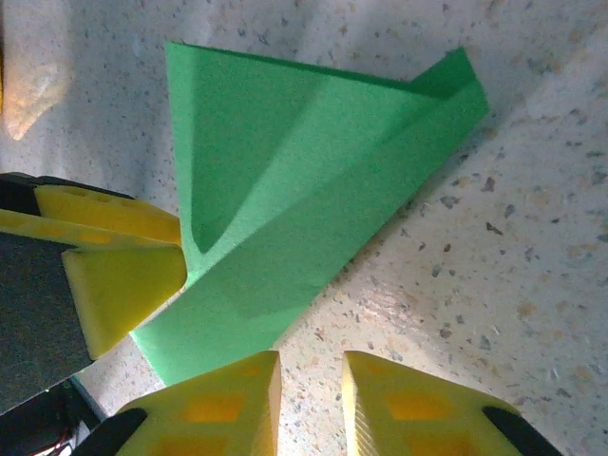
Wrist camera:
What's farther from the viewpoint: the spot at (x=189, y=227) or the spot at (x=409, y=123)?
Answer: the spot at (x=189, y=227)
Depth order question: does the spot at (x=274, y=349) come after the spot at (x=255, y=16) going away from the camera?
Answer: yes
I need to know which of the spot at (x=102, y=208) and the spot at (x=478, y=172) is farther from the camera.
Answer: the spot at (x=102, y=208)
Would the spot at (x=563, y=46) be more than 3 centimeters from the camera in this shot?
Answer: yes
